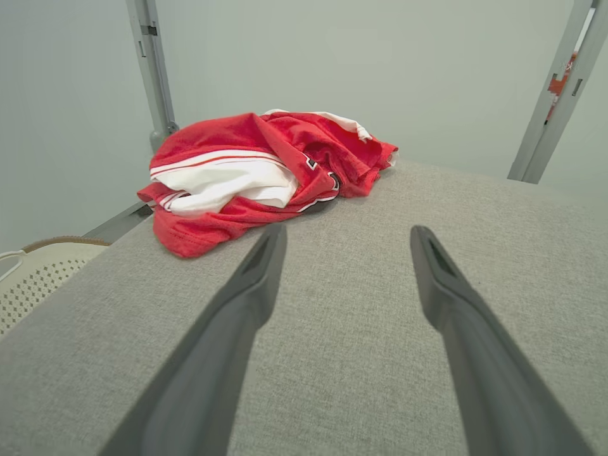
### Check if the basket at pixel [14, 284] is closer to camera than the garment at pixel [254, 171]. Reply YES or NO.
NO

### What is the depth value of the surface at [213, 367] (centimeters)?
6.5

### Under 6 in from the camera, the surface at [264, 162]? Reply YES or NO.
NO

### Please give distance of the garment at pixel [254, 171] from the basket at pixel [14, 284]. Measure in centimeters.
60.2

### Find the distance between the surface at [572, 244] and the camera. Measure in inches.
11.6

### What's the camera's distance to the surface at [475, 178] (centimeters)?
43.1

